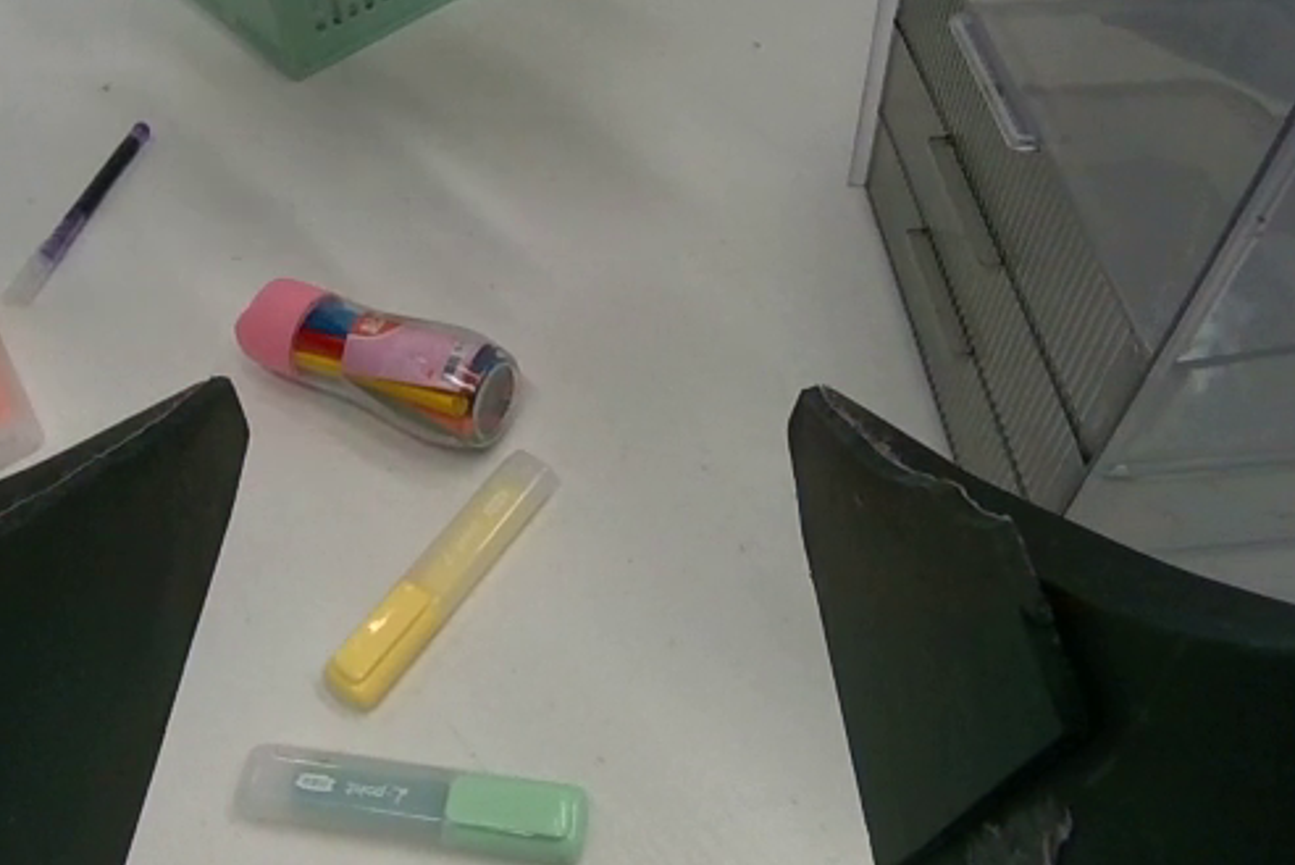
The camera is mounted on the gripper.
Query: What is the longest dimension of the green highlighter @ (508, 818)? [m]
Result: 0.120 metres.
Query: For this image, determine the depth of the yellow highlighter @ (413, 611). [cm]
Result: 38.0 centimetres.
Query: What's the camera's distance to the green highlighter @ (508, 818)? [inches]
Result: 13.0 inches.
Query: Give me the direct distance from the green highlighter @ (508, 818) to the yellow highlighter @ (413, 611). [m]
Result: 0.081 metres.
